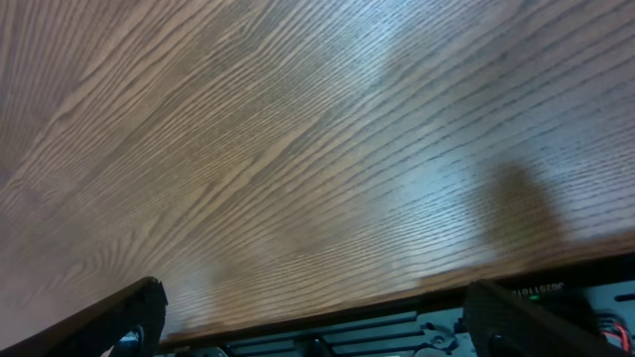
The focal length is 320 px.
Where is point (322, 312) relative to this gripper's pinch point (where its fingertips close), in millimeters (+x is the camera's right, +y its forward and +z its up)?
(10, 290, -128)

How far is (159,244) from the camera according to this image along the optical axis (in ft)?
1.410

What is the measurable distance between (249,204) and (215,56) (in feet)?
0.488

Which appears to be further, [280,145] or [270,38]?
[280,145]

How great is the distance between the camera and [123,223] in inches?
17.13

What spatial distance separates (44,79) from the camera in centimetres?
35.1

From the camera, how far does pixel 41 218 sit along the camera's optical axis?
506mm

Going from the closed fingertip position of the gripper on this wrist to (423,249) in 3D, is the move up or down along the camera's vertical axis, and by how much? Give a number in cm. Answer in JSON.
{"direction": "down", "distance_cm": 3.1}

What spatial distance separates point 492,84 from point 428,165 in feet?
0.237

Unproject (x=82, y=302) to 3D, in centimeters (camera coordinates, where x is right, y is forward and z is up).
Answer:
(-44.6, 61.3, -24.2)

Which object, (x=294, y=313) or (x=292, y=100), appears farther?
(x=294, y=313)

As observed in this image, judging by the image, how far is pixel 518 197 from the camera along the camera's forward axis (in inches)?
9.49

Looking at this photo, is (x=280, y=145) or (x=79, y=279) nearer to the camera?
(x=280, y=145)

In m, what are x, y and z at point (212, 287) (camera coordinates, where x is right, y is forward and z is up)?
(-0.138, 0.436, -0.150)

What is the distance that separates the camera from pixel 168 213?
0.391 meters

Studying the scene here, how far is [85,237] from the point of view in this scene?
48.7 cm

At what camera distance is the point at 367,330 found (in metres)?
0.350

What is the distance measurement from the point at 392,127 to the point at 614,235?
0.177 metres

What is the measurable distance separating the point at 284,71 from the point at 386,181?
0.123 metres

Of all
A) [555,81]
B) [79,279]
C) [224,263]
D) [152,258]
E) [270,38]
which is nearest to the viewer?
[555,81]

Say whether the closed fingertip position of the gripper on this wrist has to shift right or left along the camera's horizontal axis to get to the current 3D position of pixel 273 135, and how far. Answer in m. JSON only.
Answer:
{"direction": "left", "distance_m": 0.036}

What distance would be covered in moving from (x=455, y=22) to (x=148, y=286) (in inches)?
8.57

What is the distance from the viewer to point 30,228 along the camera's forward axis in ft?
1.759

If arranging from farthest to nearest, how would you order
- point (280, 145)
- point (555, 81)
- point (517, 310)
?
point (280, 145), point (555, 81), point (517, 310)

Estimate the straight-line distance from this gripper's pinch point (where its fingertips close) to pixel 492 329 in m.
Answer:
0.048

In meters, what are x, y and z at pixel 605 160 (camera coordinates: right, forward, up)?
(0.192, 0.210, 0.011)

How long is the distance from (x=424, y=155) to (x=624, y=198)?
0.439ft
